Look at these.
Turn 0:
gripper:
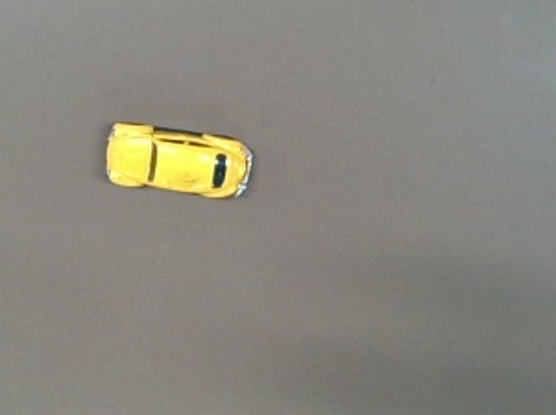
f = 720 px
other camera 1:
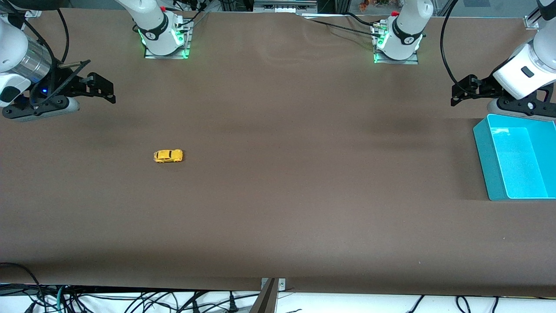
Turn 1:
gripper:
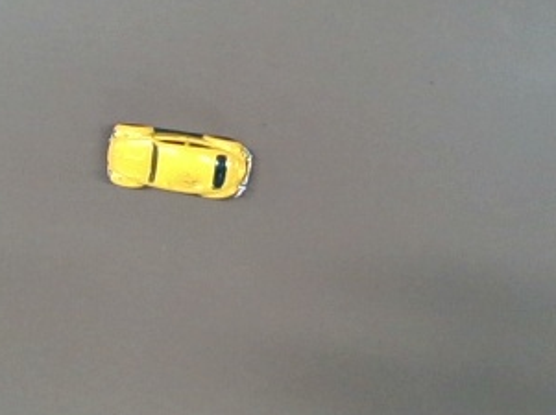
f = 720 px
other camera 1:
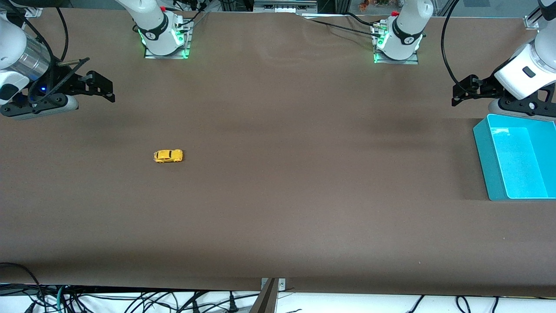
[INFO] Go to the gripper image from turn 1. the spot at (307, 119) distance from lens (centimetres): 55.6
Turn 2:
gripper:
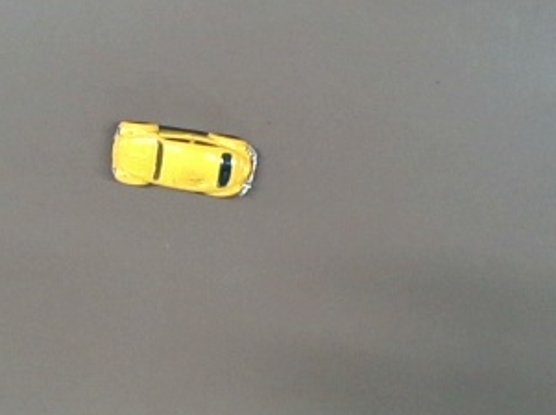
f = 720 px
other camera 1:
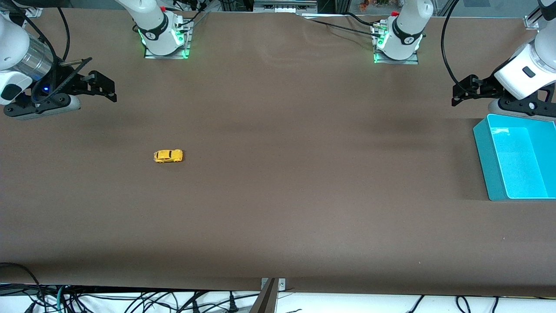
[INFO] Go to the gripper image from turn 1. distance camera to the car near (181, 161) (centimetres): 52.0
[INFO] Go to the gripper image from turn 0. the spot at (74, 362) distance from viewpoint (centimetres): 58.1
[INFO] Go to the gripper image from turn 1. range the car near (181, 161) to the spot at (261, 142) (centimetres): 7.0
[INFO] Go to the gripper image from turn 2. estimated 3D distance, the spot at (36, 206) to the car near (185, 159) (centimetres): 13.5
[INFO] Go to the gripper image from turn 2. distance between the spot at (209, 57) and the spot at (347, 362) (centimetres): 26.9
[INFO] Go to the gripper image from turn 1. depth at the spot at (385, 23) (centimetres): 54.5
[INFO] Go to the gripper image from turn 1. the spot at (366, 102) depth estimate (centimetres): 55.6
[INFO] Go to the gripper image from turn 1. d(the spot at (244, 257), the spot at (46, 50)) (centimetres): 22.4
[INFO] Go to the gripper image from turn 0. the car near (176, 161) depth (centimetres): 51.6
